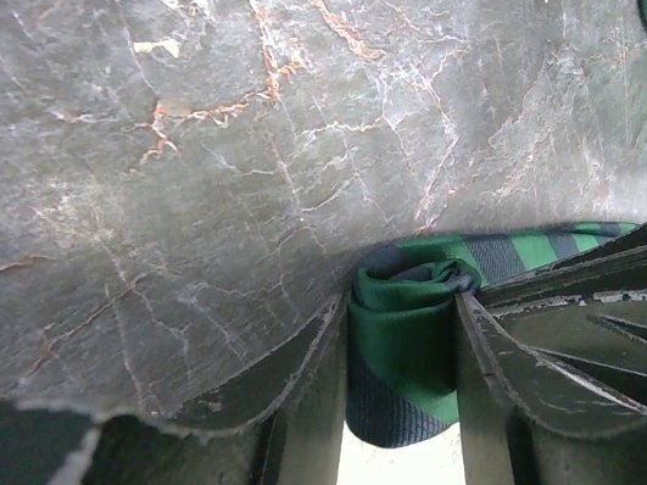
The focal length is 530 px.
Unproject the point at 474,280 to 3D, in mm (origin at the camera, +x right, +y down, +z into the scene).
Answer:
(45, 11, 151)

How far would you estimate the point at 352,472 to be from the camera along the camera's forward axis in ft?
0.542

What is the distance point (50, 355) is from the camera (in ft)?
0.350

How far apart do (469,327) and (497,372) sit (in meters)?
0.026

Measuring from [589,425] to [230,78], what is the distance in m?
0.102

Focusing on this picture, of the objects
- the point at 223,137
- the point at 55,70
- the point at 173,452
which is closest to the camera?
the point at 173,452

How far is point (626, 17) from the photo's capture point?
282mm

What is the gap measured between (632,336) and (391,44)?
11.1 centimetres

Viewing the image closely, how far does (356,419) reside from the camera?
0.142 m

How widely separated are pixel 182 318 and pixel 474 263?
0.098 metres

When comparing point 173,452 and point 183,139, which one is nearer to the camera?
point 173,452

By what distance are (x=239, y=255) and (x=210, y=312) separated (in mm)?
15

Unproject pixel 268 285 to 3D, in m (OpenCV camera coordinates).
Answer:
(-0.013, 0.011, 0.137)

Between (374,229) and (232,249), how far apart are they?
0.049 meters

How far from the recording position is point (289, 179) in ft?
0.453

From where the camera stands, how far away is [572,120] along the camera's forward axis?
246 mm

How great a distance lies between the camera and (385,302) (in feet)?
0.443

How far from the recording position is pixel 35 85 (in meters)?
0.101

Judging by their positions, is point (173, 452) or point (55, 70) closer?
point (173, 452)

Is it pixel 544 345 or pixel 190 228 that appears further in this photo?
pixel 544 345

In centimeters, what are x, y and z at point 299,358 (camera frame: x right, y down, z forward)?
(-0.4, 2.1, 9.9)

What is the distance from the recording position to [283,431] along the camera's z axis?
0.068m

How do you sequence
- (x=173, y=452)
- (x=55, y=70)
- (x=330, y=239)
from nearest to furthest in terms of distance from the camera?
1. (x=173, y=452)
2. (x=55, y=70)
3. (x=330, y=239)
